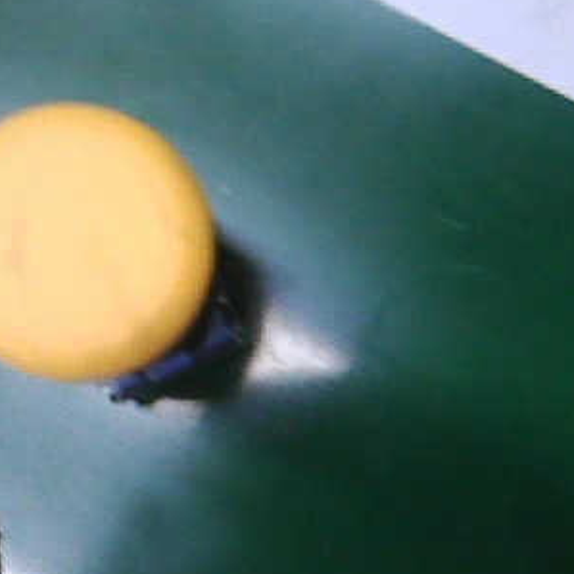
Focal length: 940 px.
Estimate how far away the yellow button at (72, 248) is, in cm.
12.4
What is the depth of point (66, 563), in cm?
19.3
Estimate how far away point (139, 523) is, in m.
0.195
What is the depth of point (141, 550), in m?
0.194
